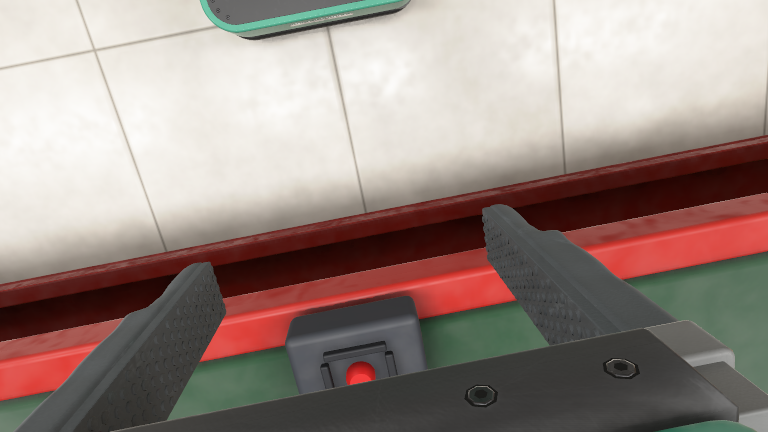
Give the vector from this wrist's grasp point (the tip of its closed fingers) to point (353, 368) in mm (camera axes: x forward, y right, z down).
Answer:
(237, -16, 125)

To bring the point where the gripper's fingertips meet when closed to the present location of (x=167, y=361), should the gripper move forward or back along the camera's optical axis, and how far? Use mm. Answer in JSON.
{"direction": "back", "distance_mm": 51}

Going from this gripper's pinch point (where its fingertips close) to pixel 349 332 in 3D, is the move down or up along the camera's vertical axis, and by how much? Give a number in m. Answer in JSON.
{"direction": "down", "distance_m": 0.091}

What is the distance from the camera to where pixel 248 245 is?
0.997m

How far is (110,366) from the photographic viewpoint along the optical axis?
0.375 ft

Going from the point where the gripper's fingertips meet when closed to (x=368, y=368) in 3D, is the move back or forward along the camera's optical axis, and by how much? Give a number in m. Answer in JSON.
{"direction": "forward", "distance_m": 0.238}

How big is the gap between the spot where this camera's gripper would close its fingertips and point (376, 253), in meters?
0.925

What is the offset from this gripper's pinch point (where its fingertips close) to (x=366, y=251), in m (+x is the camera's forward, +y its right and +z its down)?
(0.919, -0.030, 0.069)

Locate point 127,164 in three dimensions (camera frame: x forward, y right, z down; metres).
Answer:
(1.244, -0.711, -0.143)

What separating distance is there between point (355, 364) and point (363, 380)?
1.6 cm

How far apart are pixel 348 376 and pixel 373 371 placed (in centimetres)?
2.4

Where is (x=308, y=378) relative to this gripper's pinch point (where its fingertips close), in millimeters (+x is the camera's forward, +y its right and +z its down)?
(247, -59, 138)

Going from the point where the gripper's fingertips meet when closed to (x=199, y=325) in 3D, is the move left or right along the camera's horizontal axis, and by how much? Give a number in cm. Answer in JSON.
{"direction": "left", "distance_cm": 5.3}

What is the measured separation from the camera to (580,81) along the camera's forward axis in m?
1.249

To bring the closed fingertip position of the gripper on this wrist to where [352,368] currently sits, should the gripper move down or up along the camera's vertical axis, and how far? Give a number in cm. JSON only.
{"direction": "down", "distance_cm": 12.5}

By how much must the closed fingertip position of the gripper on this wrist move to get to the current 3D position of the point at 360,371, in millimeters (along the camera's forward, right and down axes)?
(234, -9, 126)

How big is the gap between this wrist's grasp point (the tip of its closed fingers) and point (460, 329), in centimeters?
33.0

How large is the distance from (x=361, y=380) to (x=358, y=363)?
16mm

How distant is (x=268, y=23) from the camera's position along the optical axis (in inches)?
36.58

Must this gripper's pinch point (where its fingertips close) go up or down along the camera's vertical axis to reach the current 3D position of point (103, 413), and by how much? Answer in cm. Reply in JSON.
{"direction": "down", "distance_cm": 2.7}
